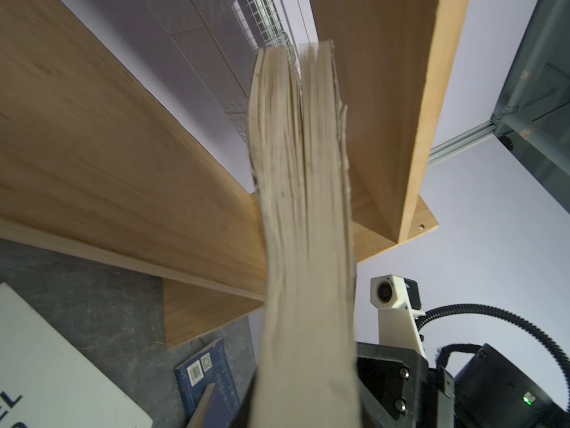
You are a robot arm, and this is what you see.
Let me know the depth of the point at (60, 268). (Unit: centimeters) 33.1cm.
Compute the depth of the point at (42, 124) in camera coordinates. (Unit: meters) 0.149m.
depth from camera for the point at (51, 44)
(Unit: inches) 7.0in.
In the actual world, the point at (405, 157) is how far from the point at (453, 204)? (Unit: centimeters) 68.3cm.
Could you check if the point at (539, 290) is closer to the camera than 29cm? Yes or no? No.
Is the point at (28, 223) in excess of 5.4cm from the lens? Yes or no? Yes.
